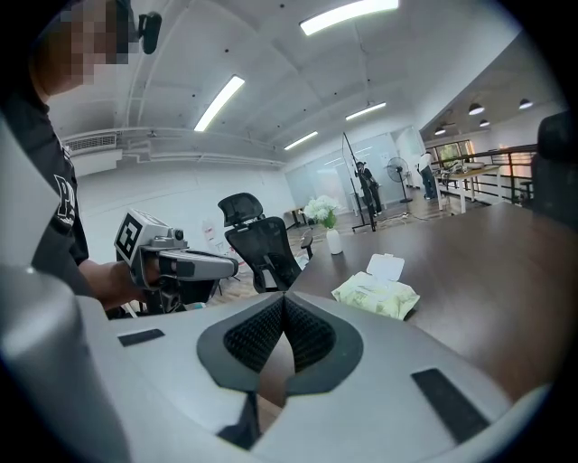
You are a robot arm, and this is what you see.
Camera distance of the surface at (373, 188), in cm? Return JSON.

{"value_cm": 347.8}

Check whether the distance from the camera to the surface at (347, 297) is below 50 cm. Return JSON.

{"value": true}

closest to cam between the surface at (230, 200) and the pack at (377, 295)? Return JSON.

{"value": "pack at (377, 295)"}

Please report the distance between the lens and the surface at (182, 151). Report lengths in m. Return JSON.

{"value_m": 2.469}

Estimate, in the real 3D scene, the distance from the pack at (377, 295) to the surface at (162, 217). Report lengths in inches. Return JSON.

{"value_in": 133.3}

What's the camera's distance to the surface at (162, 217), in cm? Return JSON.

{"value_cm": 219.9}

